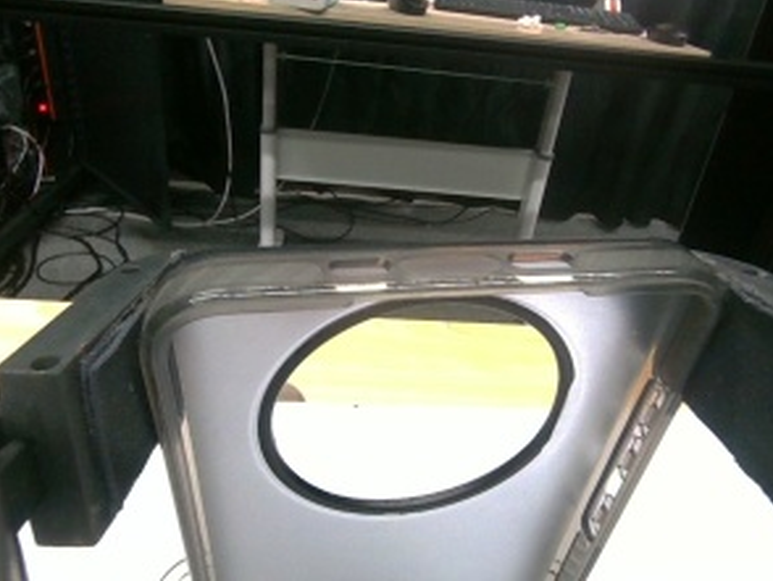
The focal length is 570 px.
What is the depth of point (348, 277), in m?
0.07
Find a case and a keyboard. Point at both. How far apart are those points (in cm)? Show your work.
Case: at (619, 301), depth: about 7.9 cm
Keyboard: at (450, 1), depth: about 123.5 cm
Offset in the image plane: about 58.9 cm
Depth offset = 123.5 - 7.9 = 115.6 cm
Straight-line distance = sqrt(offset in the image plane^2 + depth offset^2) = sqrt(58.9^2 + 115.6^2) = 129.7 cm
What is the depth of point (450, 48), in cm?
91.7
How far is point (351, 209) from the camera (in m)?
2.09
